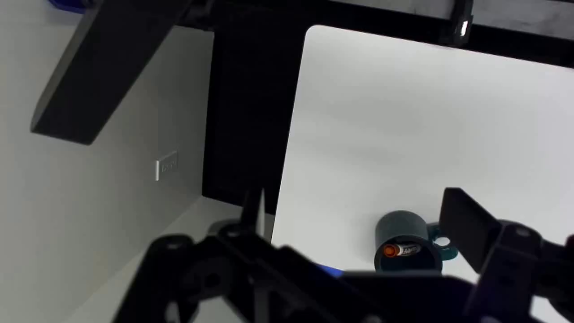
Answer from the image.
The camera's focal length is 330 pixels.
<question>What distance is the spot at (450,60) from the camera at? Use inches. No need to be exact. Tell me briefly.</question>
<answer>The distance from the camera to the spot at (450,60) is 19 in.</answer>
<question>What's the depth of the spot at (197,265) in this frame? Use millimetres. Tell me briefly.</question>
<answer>Looking through the camera, the spot at (197,265) is about 108 mm away.</answer>
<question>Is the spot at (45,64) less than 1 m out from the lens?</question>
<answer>Yes.</answer>
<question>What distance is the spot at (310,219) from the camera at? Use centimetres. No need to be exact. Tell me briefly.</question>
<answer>The camera is separated from the spot at (310,219) by 63 cm.</answer>
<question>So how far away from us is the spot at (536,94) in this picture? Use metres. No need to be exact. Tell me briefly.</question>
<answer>The spot at (536,94) has a depth from the camera of 0.48 m.</answer>
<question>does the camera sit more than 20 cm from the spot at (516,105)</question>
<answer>Yes.</answer>
